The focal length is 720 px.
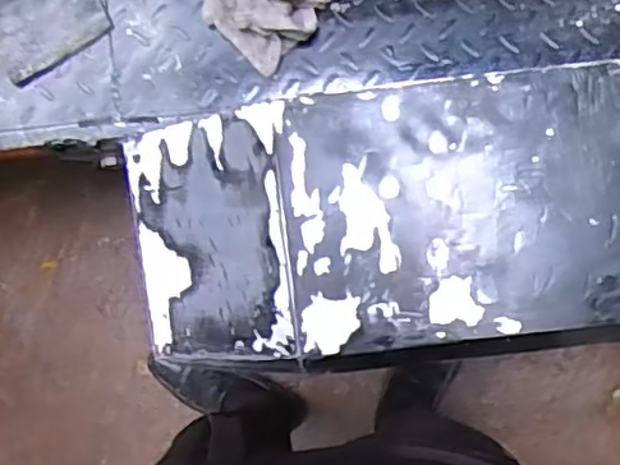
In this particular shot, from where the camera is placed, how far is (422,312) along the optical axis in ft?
2.07

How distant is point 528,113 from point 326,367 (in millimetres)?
289

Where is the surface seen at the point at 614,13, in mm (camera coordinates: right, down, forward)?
(312, -225, 719)

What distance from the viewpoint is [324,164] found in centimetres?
63.6

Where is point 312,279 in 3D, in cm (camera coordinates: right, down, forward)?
(0.3, 4.2, 63.8)

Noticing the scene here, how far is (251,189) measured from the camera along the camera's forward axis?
0.66 meters

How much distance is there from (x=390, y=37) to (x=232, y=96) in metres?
0.17

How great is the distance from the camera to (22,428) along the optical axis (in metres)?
1.29

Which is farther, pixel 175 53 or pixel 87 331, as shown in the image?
pixel 87 331

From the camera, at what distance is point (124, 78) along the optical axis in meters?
0.77

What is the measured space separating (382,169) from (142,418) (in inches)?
34.49

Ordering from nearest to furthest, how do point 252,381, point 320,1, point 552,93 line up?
1. point 552,93
2. point 320,1
3. point 252,381

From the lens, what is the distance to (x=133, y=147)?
0.77 m

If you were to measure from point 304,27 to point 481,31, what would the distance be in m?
0.18

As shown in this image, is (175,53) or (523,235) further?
(175,53)

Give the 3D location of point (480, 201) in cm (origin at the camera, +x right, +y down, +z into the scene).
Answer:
(15.1, -2.8, 62.5)

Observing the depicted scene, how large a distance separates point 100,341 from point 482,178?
35.41 inches

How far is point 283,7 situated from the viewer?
717 mm

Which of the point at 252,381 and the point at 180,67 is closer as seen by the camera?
the point at 180,67

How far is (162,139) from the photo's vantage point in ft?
2.42

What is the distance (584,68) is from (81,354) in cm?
100.8

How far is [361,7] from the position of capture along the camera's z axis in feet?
2.45

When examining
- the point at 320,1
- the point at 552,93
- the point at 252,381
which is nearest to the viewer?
the point at 552,93
